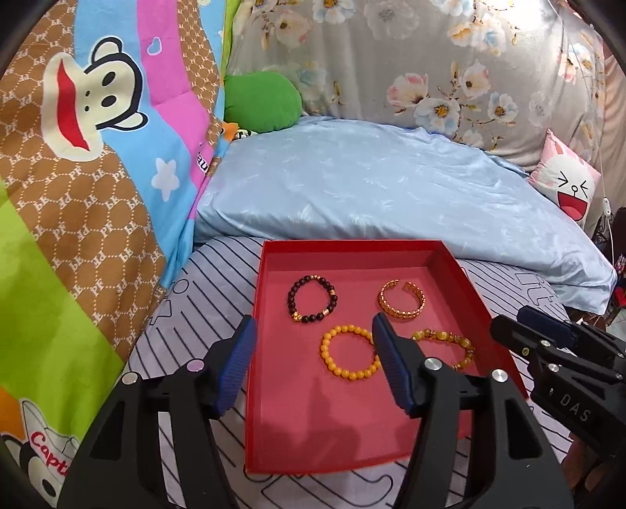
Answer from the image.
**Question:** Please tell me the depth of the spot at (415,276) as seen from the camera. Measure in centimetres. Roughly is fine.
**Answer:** 31 cm

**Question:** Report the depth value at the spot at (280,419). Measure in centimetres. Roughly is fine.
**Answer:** 17 cm

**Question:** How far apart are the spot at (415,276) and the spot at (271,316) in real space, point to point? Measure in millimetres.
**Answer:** 200 mm

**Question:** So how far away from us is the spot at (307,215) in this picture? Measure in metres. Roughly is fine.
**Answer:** 0.36 m

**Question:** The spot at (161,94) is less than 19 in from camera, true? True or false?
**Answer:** true

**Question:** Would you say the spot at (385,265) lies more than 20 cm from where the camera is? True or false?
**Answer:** true

